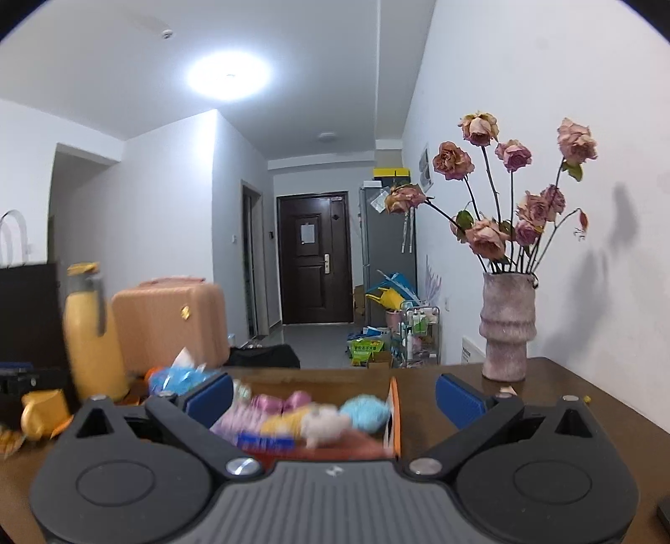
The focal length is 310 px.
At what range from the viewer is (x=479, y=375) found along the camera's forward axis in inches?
26.36

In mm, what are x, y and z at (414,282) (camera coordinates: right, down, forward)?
(824, -210, 3185)

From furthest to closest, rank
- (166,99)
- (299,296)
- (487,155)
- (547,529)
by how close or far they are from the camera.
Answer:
(299,296), (166,99), (487,155), (547,529)

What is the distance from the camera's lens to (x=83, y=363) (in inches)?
19.87

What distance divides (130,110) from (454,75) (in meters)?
3.013

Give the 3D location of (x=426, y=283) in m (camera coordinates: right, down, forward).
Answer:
(0.794, -0.161, 2.638)

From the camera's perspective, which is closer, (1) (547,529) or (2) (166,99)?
(1) (547,529)

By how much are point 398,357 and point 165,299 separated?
2.092 meters

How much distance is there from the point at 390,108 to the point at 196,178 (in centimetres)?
210.7

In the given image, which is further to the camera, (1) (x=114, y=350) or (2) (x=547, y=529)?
(1) (x=114, y=350)

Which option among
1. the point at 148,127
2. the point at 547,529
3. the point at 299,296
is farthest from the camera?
the point at 299,296

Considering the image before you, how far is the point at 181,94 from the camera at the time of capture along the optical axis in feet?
7.321

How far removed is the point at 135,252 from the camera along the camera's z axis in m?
2.890

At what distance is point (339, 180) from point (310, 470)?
5.137 m

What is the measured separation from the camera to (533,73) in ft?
1.863

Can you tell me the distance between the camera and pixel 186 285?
0.687 meters

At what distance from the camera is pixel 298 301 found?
5.091 m

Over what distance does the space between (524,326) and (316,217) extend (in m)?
4.643

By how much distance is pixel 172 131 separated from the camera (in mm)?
2724

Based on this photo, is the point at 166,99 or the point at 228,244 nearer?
the point at 166,99

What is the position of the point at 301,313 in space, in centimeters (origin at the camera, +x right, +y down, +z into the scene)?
(-56.4, 17.8, 510.6)

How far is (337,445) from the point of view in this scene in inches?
14.26

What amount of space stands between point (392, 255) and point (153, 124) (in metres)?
3.108
